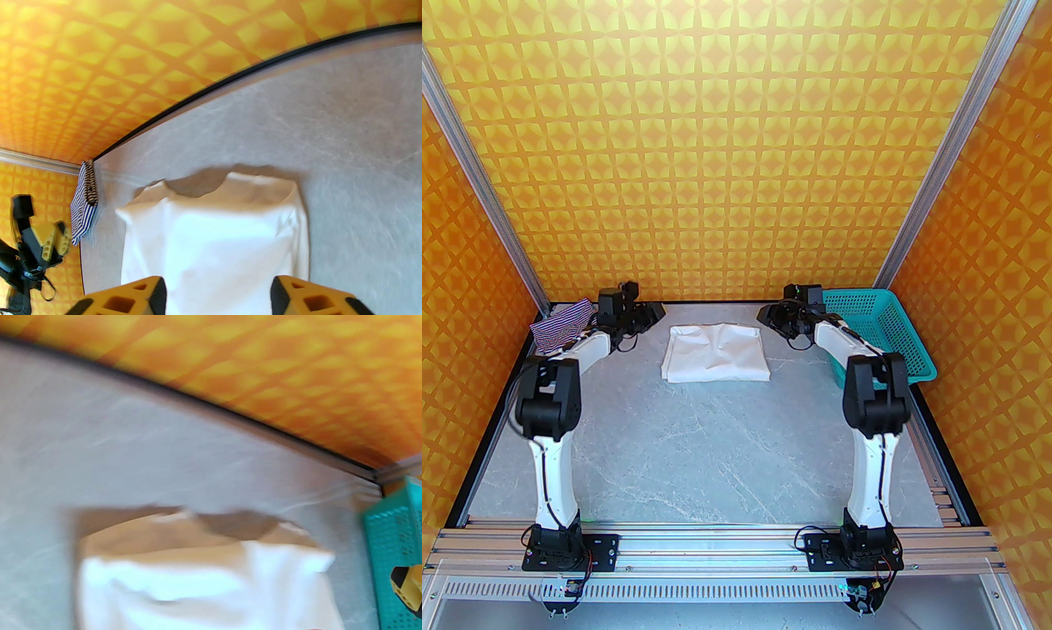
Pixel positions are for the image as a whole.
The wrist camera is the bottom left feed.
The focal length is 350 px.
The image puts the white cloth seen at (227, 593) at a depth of 27.1 cm.
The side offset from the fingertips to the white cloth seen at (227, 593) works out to 0.6 cm to the left.
